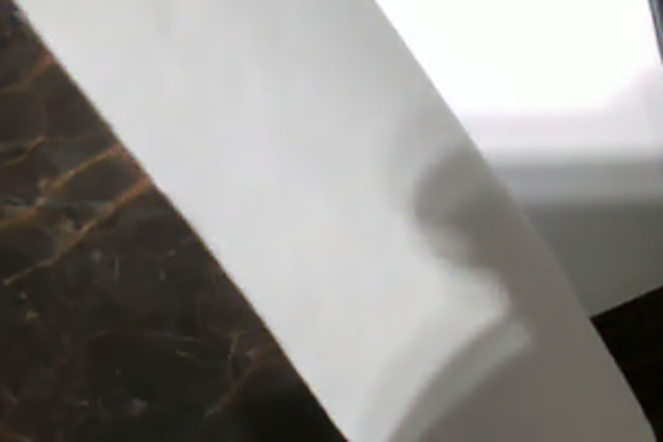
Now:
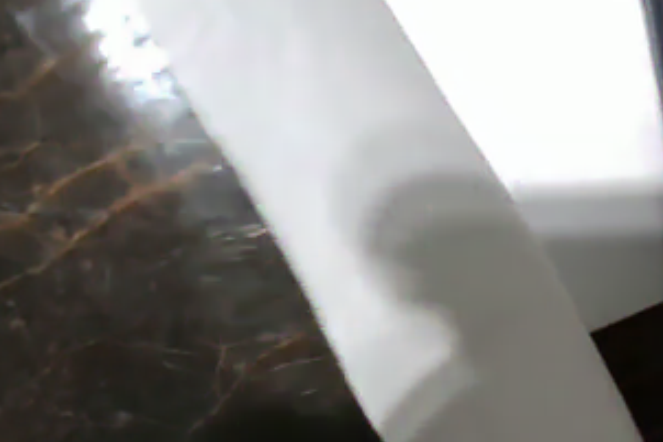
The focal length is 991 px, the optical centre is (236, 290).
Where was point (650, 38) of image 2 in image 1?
[651, 16]
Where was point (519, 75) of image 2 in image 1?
[517, 62]
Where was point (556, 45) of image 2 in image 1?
[554, 29]
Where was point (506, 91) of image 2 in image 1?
[504, 78]
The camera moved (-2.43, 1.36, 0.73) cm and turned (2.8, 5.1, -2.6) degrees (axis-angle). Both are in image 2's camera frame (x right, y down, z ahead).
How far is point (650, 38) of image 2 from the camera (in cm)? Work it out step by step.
In image 1: (651, 16)
Lens distortion: small
Corrected for the turn = (651, 16) rotated by (-2.8, -5.1, 2.6) degrees = (557, 92)
Disparity in x = 557 - 650 = -93 px
Pixels from centre = 557 - 236 = 321 px
Depth = (focal length · move right - pixels from centre · move ahead) / disparity = (991 · (-2.43) - 321 · 0.73) / (-93) = (-2408.13 - 234.33) / (-93) = -2642.46 / (-93) = 28.4 cm
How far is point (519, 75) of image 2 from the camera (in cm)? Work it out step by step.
In image 1: (517, 62)
Lens distortion: small
Corrected for the turn = (517, 62) rotated by (-2.8, -5.1, 2.6) degrees = (430, 127)
Disparity in x = 430 - 519 = -89 px
Pixels from centre = 430 - 236 = 194 px
Depth = (focal length · move right - pixels from centre · move ahead) / disparity = (991 · (-2.43) - 194 · 0.73) / (-89) = (-2408.13 - 141.62) / (-89) = -2549.75 / (-89) = 28.6 cm
